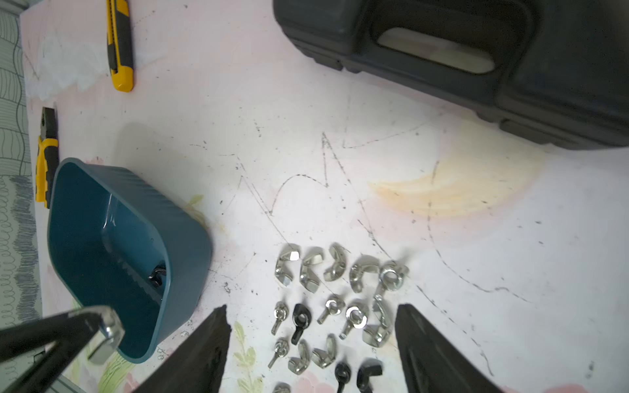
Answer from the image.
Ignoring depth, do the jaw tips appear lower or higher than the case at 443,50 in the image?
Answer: The jaw tips are lower in the image.
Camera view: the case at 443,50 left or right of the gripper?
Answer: I'd say right.
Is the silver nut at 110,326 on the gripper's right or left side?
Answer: My answer: left.
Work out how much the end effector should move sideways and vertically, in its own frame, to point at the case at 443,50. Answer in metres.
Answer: It's 0.101 m right and 0.103 m up.
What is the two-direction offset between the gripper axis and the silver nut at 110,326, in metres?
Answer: It's 0.135 m left and 0.053 m down.
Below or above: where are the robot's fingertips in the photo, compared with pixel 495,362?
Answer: In the photo, the robot's fingertips are above pixel 495,362.
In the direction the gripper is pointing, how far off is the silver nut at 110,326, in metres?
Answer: 0.030 m forward.
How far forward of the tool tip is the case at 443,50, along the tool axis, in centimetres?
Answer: Looks like 13.8 cm.
